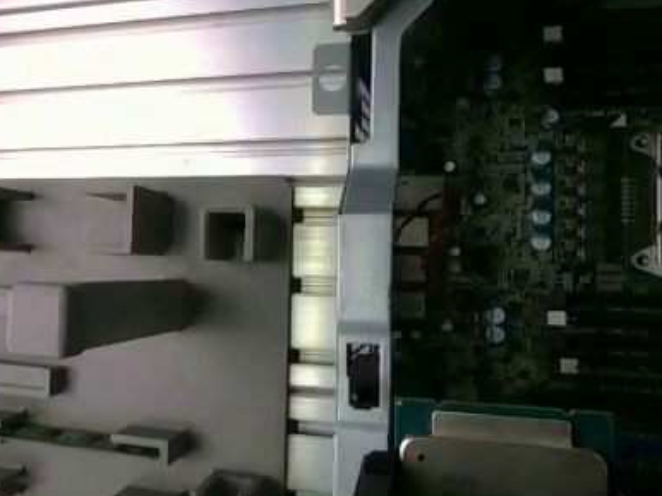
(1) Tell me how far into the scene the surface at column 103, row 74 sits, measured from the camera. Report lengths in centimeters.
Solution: 40.2 centimeters
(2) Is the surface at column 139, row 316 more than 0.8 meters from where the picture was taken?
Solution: no
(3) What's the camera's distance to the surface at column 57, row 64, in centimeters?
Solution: 40.9 centimeters
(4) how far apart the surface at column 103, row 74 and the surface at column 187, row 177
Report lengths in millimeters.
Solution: 88 millimeters
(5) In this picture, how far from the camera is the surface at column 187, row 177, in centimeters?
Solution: 38.8 centimeters
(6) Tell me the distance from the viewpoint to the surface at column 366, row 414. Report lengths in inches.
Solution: 8.1 inches
